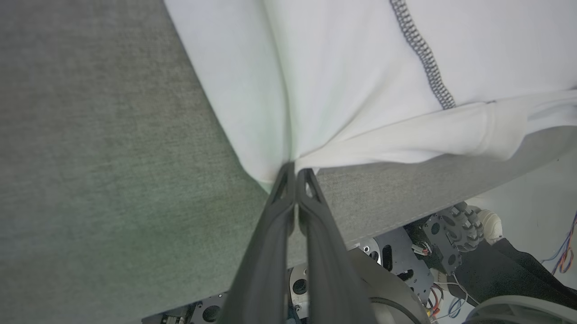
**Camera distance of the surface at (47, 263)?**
Approx. 3 inches.

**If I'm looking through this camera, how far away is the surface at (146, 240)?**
Approx. 4 inches.

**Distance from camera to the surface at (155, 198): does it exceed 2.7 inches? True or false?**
True.

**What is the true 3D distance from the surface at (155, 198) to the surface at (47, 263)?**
Approx. 2 inches.

